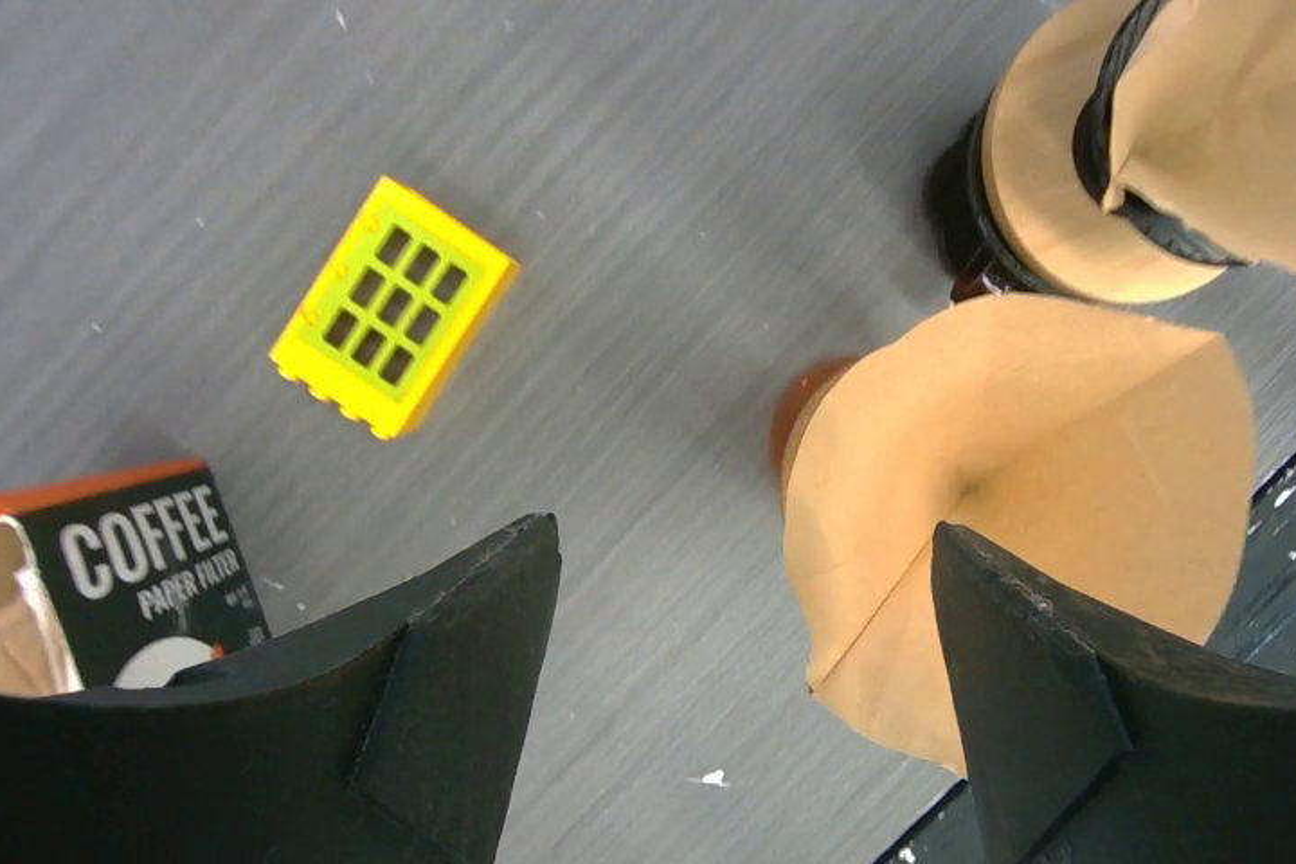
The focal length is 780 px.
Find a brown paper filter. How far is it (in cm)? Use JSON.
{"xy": [1039, 423], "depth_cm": 18.7}
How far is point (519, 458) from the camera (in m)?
0.388
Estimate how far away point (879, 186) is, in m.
0.386
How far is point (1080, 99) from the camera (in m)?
0.294
